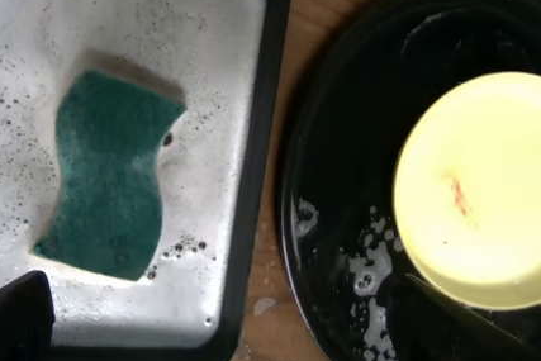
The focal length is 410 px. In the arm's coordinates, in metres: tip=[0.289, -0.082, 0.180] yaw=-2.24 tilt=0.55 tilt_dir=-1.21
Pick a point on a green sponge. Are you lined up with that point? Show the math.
Green sponge: pixel (118, 118)
Spot straight below the gripper: (140, 206)
Offset right in the image ≈ -0.014 m
Offset up in the image ≈ 0.053 m
Image right, in the arm's axes = (cos(yaw), sin(yaw)) = (cos(-2.24), sin(-2.24)) = (-0.620, -0.784)
Image up, in the arm's axes = (-sin(yaw), cos(yaw)) = (0.784, -0.620)
Move = offset right × image right + offset up × image up = -0.014 × (-0.620, -0.784) + 0.053 × (0.784, -0.620) = (0.050, -0.022) m
Target = tip + move = (0.289, -0.082) + (0.050, -0.022) = (0.339, -0.104) m
Length of the move = √(0.050² + (-0.022)²) = 0.055 m
Lined up (within 0.02 m)? 0.055 ≥ 0.02, so no
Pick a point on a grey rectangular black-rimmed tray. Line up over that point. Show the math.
Grey rectangular black-rimmed tray: pixel (148, 3)
Spot straight below the gripper: (140, 206)
Offset right in the image ≈ 0.005 m
Offset up in the image ≈ 0.129 m
Image right, in the arm's axes = (cos(yaw), sin(yaw)) = (cos(-2.24), sin(-2.24)) = (-0.620, -0.784)
Image up, in the arm's axes = (-sin(yaw), cos(yaw)) = (0.784, -0.620)
Move = offset right × image right + offset up × image up = 0.005 × (-0.620, -0.784) + 0.129 × (0.784, -0.620) = (0.098, -0.084) m
Target = tip + move = (0.289, -0.082) + (0.098, -0.084) = (0.387, -0.166) m
Length of the move = √(0.098² + (-0.084)²) = 0.129 m
Lined up already (within 0.02 m)? 0.129 ≥ 0.02, so no
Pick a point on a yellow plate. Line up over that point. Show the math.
Yellow plate: pixel (506, 161)
Spot straight below the gripper: (140, 206)
Offset right in the image ≈ 0.296 m
Offset up in the image ≈ 0.027 m
Image right, in the arm's axes = (cos(yaw), sin(yaw)) = (cos(-2.24), sin(-2.24)) = (-0.620, -0.784)
Image up, in the arm's axes = (-sin(yaw), cos(yaw)) = (0.784, -0.620)
Move = offset right × image right + offset up × image up = 0.296 × (-0.620, -0.784) + 0.027 × (0.784, -0.620) = (-0.162, -0.249) m
Target = tip + move = (0.289, -0.082) + (-0.162, -0.249) = (0.127, -0.331) m
Length of the move = √((-0.162)² + (-0.249)²) = 0.297 m
Lined up already (within 0.02 m)? 0.297 ≥ 0.02, so no
